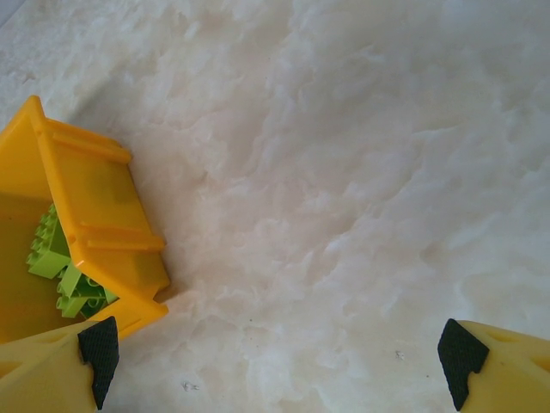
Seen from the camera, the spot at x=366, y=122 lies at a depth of 207 mm.
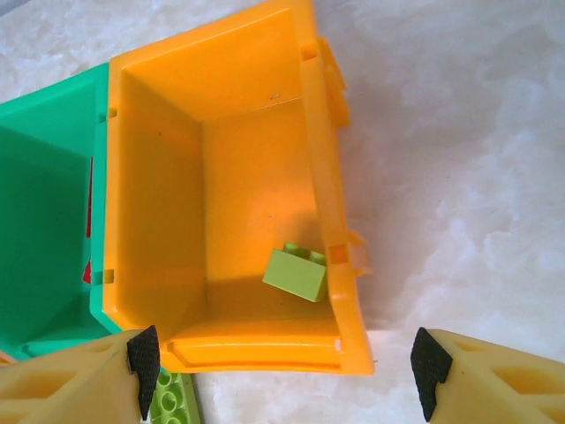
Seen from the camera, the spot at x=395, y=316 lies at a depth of 194 mm.
